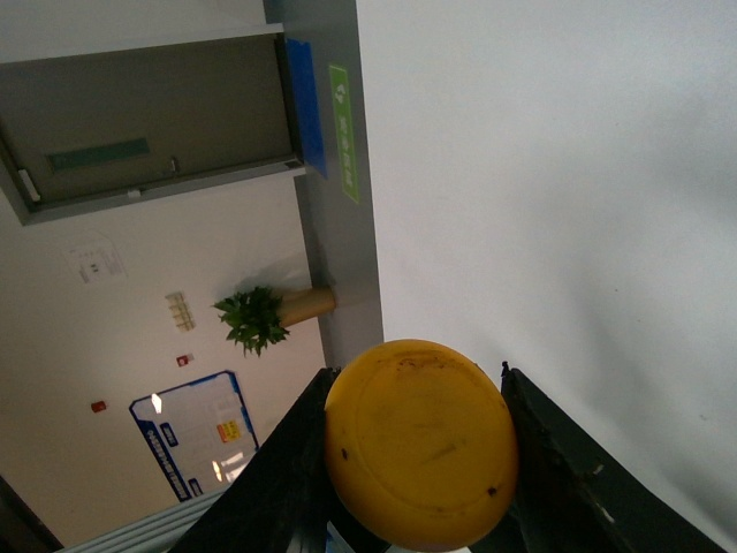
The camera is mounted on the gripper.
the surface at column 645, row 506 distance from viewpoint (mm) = 63
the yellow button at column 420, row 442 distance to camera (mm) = 77
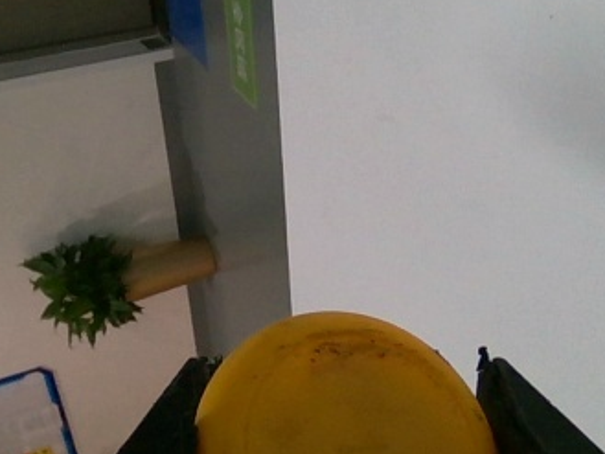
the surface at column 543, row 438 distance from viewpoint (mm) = 83
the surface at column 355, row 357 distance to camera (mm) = 85
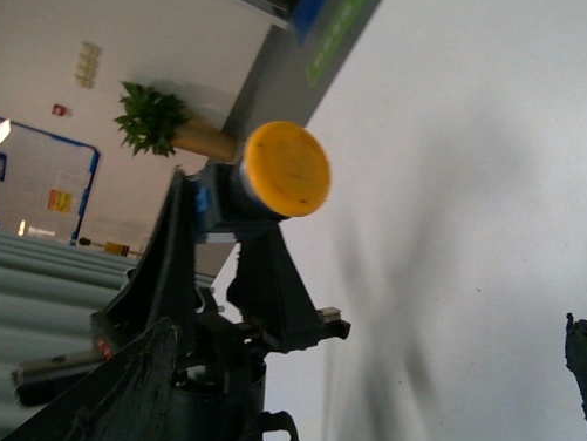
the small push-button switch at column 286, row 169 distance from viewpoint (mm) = 174
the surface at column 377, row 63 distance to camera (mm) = 438
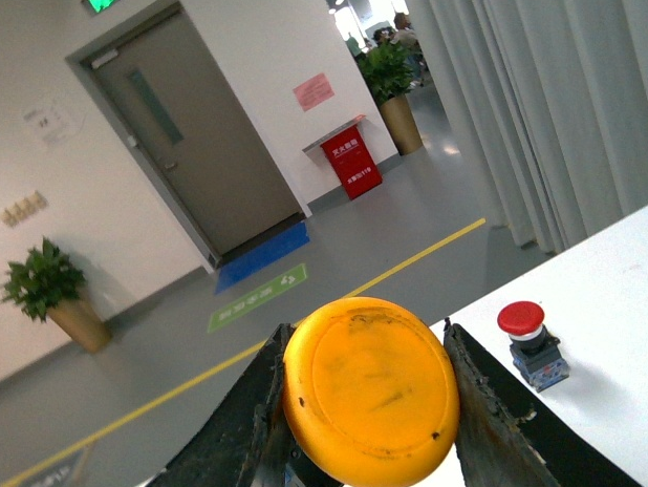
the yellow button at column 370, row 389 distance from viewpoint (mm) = 79
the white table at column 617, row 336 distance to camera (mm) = 383
